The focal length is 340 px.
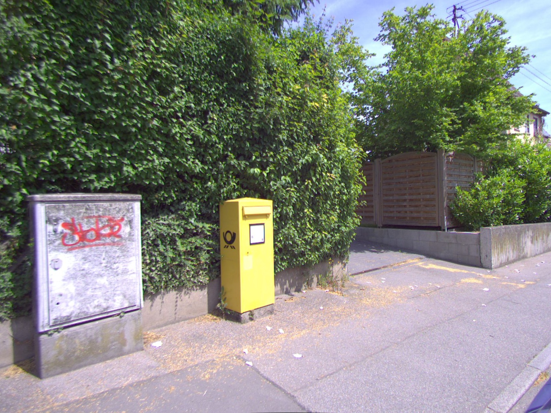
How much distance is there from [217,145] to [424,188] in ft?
22.0

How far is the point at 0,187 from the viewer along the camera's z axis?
109 inches

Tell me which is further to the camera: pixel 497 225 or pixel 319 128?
pixel 497 225

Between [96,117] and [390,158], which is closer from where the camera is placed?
[96,117]

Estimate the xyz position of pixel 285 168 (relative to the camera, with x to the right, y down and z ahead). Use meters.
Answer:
(0.14, -0.47, 4.46)

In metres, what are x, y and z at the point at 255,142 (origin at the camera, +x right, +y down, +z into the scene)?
(-0.25, -0.76, 4.19)

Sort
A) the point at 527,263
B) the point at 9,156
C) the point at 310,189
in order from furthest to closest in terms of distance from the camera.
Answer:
the point at 527,263 > the point at 310,189 > the point at 9,156

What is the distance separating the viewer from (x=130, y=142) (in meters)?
3.24

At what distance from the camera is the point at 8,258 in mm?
2787

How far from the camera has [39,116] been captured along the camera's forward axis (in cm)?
275

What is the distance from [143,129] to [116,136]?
26 cm

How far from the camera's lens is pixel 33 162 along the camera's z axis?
9.30ft

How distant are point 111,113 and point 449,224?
7960mm

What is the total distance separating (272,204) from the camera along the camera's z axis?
4407 millimetres

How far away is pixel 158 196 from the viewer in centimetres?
354

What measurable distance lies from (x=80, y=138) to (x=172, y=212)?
3.66 ft

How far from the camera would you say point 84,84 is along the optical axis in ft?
9.62

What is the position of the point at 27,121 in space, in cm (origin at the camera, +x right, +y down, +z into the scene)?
(-191, -63, 273)

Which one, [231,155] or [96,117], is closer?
[96,117]

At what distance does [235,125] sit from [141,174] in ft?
3.89

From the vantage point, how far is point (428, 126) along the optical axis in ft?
27.5

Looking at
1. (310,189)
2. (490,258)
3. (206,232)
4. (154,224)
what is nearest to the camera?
(154,224)

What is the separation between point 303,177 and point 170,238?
202cm
